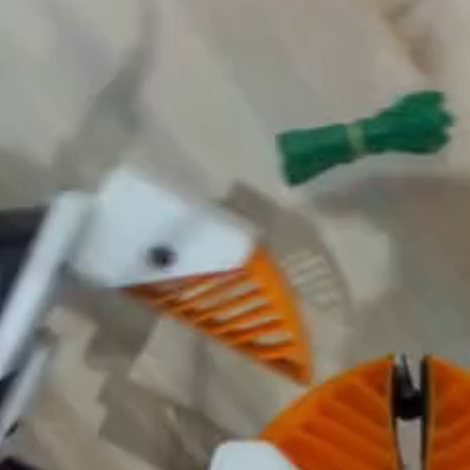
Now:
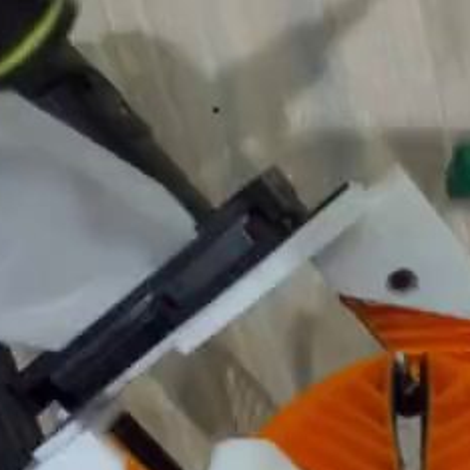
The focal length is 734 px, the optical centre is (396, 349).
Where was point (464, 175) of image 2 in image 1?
[294, 162]
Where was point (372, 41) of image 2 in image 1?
[169, 77]
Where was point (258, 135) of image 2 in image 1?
hidden
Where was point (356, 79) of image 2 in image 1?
[168, 115]
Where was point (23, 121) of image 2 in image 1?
out of view
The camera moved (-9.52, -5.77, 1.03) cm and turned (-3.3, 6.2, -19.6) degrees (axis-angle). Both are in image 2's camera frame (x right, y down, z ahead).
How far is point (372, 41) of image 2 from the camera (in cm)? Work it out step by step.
Match in image 1: (169, 77)
Lens distortion: small
With the camera's turn undone = (169, 77) rotated by (3.3, -6.2, 19.6) degrees = (193, -60)
Parallax in x = 193 - 372 = -179 px
Pixels from centre = 193 - 396 = -203 px
Depth = (focal length * move right - pixels from centre * move ahead) / parallax = (734 * (-9.52) - (-203) * 1.03) / (-179) = (-6987.68 - (-209.09)) / (-179) = -6778.59 / (-179) = 37.9 cm
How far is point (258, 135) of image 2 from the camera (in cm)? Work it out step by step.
Match in image 1: hidden, so can't triangulate
Depth: about 39.0 cm
